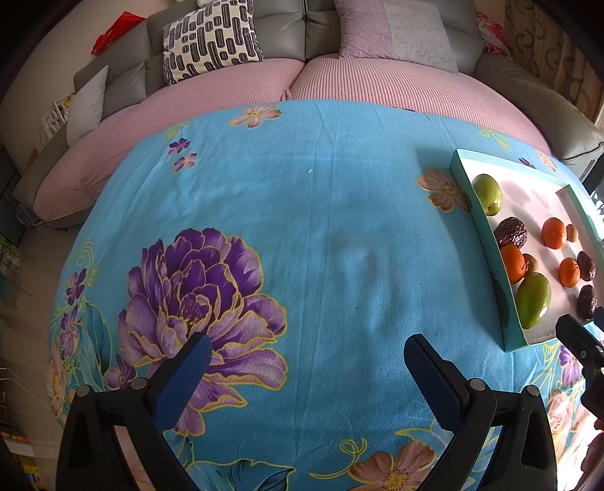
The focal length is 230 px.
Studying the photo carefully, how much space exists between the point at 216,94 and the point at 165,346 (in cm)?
56.4

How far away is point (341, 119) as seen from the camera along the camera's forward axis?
29.1cm

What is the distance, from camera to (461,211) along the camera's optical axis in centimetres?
20.5

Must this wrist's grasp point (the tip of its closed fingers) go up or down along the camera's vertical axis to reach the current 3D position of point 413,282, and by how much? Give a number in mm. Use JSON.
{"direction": "up", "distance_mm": 21}

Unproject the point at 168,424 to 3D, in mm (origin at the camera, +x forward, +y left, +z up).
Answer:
(56, 48, -55)

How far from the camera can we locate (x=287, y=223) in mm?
213

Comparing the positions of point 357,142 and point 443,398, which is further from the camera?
point 357,142

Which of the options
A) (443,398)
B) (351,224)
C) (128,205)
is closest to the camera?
(443,398)

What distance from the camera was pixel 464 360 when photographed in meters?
0.14

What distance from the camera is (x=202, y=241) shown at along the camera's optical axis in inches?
8.26

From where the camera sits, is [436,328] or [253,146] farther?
[253,146]

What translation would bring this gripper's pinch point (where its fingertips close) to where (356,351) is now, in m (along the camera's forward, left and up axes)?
(0.025, -0.037, -0.026)

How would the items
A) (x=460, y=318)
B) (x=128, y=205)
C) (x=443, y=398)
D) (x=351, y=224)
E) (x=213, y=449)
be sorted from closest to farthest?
(x=443, y=398) < (x=213, y=449) < (x=460, y=318) < (x=351, y=224) < (x=128, y=205)

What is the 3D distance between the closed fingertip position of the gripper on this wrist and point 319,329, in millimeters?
39

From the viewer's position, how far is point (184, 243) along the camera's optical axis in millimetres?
211

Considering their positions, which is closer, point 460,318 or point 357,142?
point 460,318

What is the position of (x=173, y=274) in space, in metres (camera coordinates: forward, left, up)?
(0.197, 0.128, -0.007)

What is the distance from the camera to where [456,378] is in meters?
0.06

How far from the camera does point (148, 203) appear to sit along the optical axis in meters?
0.25

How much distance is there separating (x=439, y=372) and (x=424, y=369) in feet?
0.04

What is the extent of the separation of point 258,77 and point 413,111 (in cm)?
41.5

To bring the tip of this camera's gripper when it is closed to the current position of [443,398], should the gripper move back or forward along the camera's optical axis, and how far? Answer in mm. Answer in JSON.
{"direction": "back", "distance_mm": 67}

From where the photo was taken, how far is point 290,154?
0.26 m

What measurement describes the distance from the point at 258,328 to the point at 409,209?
17.8cm

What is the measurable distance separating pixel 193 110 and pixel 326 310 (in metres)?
0.54

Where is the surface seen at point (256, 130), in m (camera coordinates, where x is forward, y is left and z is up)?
(0.296, 0.074, 0.202)

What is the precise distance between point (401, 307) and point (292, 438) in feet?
0.41
